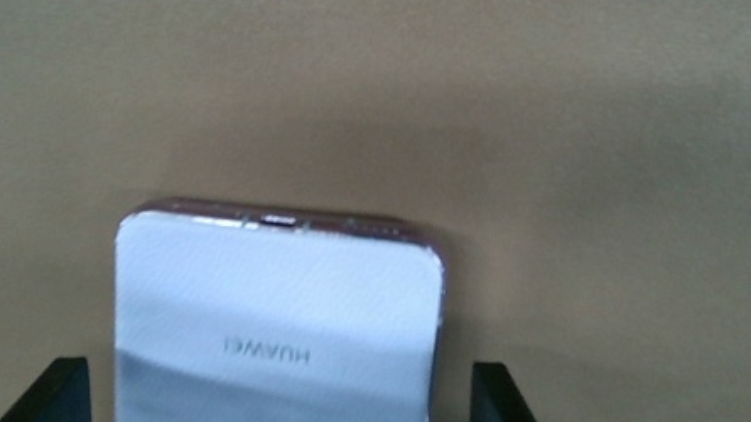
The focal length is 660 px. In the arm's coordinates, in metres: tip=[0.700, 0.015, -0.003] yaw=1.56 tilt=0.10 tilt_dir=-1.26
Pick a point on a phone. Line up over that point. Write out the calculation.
Phone: pixel (275, 394)
Spot straight below the gripper: (286, 378)
Gap right in the picture: about 0.000 m
Gap up in the picture: about 0.004 m
Picture right, in the arm's axes = (cos(yaw), sin(yaw)) = (cos(1.56), sin(1.56)) = (0.011, 1.000)
Picture up, in the arm's axes = (-sin(yaw), cos(yaw)) = (-1.000, 0.011)
Move = gap right * picture right + gap up * picture up = 0.000 * (0.011, 1.000) + 0.004 * (-1.000, 0.011) = (-0.004, 0.000) m
Goal = tip + move = (0.700, 0.015) + (-0.004, 0.000) = (0.696, 0.015) m
Distance to move = sqrt((-0.004)^2 + 0.000^2) = 0.004 m
Lined up before the move (within 0.02 m)? 0.004 < 0.02, so yes
